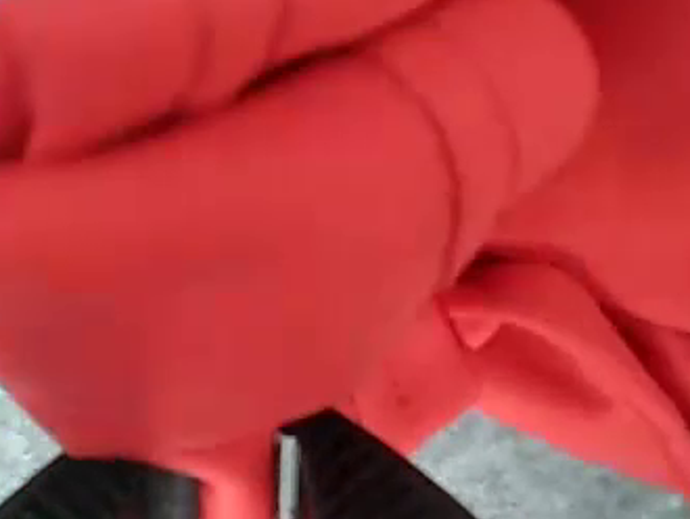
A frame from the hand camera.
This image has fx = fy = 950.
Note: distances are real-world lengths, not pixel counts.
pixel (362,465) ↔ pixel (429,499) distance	10 millimeters
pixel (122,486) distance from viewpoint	108 millimeters
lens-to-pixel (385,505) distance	106 millimeters
